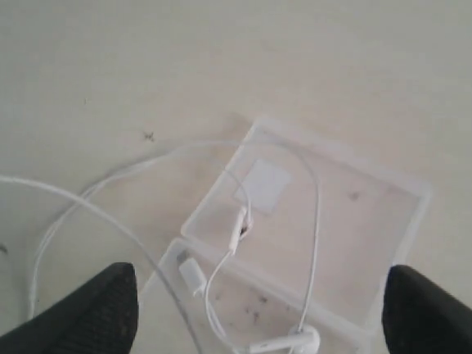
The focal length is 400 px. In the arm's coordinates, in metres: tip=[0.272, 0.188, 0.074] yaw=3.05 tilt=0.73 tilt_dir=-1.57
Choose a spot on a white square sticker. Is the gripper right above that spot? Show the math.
White square sticker: pixel (263, 185)
Where the gripper would land: (270, 310)
Gap right in the image: about -0.004 m
Gap up in the image: about 0.073 m
Image right, in the arm's axes = (cos(yaw), sin(yaw)) = (cos(3.05), sin(3.05)) = (-0.996, 0.091)
Image up, in the arm's axes = (-sin(yaw), cos(yaw)) = (-0.091, -0.996)
Move = gap right * image right + gap up * image up = -0.004 * (-0.996, 0.091) + 0.073 * (-0.091, -0.996) = (-0.003, -0.073) m
Goal = tip + move = (0.272, 0.188) + (-0.003, -0.073) = (0.269, 0.115) m
Length of the move = sqrt((-0.003)^2 + (-0.073)^2) = 0.073 m
Lined up (within 0.02 m)? 0.073 >= 0.02, so no
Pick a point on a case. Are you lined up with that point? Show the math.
Case: pixel (368, 222)
Where the gripper would land: (270, 310)
Gap right in the image: about 0.057 m
Gap up in the image: about 0.049 m
Image right, in the arm's axes = (cos(yaw), sin(yaw)) = (cos(3.05), sin(3.05)) = (-0.996, 0.091)
Image up, in the arm's axes = (-sin(yaw), cos(yaw)) = (-0.091, -0.996)
Move = gap right * image right + gap up * image up = 0.057 * (-0.996, 0.091) + 0.049 * (-0.091, -0.996) = (-0.061, -0.044) m
Goal = tip + move = (0.272, 0.188) + (-0.061, -0.044) = (0.211, 0.144) m
Length of the move = sqrt((-0.061)^2 + (-0.044)^2) = 0.075 m
Lined up (within 0.02 m)? 0.075 >= 0.02, so no
